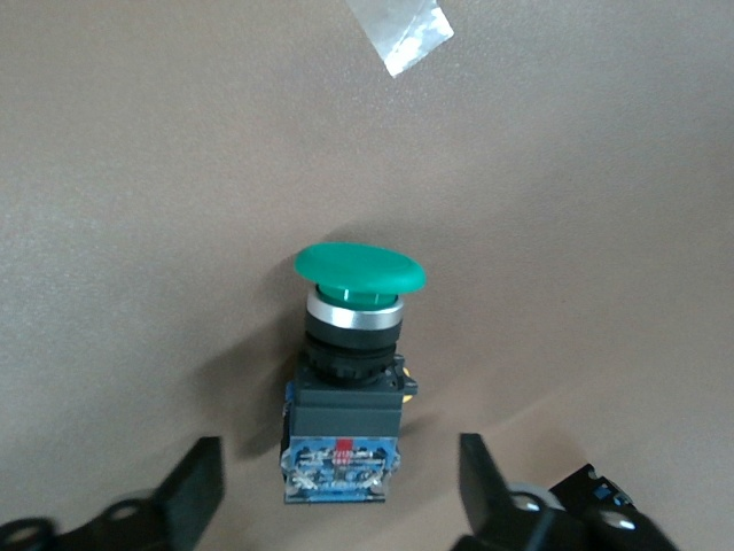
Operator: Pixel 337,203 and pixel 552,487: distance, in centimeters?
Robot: Approximately 15 cm.
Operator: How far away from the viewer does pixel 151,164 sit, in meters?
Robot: Approximately 0.13 m.
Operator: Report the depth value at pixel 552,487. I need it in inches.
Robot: Approximately 7 in.
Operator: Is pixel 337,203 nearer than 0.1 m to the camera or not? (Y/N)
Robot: N.
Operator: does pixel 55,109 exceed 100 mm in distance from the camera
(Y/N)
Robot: Y.
